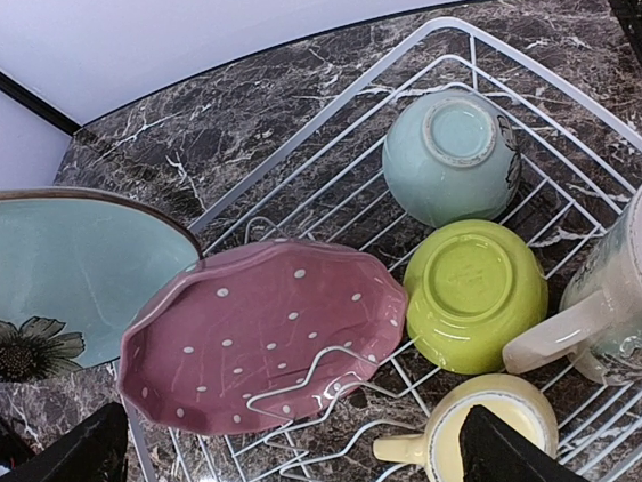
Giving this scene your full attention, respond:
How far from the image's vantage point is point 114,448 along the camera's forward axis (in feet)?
0.266

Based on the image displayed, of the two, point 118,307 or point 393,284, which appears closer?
point 118,307

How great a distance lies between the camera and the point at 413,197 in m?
0.285

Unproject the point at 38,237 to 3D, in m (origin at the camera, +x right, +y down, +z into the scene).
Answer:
(-0.119, -0.001, 0.135)

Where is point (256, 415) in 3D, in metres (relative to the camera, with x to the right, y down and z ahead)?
(-0.047, 0.131, 0.272)

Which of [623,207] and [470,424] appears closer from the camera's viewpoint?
[470,424]

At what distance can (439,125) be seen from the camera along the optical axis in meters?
0.259

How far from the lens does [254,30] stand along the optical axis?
54.8 cm

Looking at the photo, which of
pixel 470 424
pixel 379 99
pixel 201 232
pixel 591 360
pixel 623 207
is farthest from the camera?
pixel 201 232

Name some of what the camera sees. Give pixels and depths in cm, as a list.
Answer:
- pale mint bowl [453, 154]: 25.3 cm
- yellow mug [523, 419]: 14.5 cm
- lime-green bowl [476, 291]: 23.2 cm
- maroon-pink dotted plate [265, 338]: 23.7 cm
- cream-grey mug [624, 304]: 12.7 cm

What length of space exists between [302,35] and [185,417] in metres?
0.542

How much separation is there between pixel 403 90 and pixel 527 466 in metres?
0.407

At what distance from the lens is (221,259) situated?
0.199m

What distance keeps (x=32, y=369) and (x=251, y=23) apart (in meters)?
0.545

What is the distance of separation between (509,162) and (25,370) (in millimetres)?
370

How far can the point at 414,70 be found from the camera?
412mm

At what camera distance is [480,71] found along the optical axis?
0.371 m

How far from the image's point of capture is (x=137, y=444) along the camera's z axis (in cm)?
38.9
